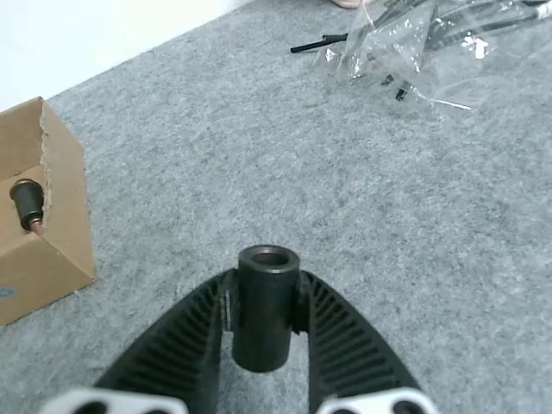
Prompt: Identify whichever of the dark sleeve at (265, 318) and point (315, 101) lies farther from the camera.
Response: point (315, 101)

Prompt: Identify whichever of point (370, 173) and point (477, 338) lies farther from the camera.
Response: point (370, 173)

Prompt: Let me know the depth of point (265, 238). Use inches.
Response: approx. 9.1 inches

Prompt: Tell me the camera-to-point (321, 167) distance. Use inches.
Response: approx. 10.1 inches

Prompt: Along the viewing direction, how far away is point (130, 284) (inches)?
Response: approx. 9.1 inches

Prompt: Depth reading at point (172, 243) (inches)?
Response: approx. 9.6 inches

